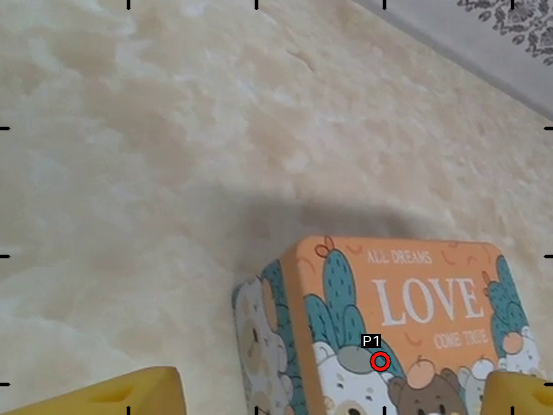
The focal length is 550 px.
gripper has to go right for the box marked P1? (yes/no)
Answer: Yes
